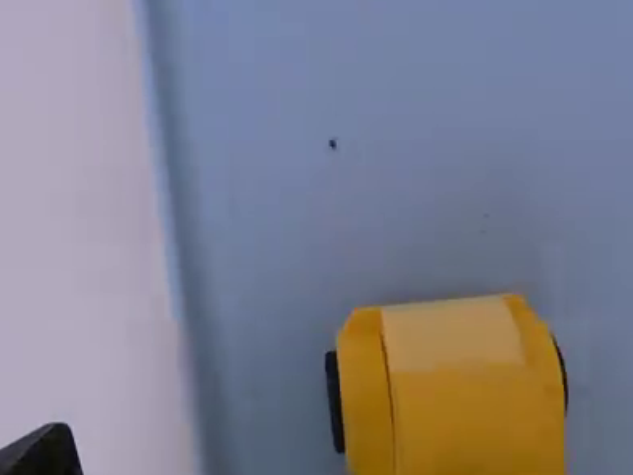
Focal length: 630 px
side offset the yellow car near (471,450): 1.6 centimeters to the right
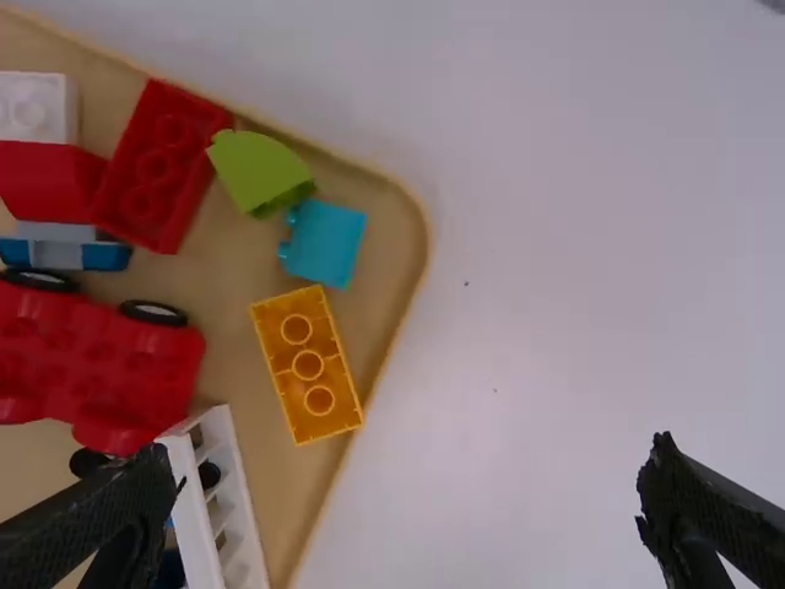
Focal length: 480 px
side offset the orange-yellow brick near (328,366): 3.3 centimeters to the left
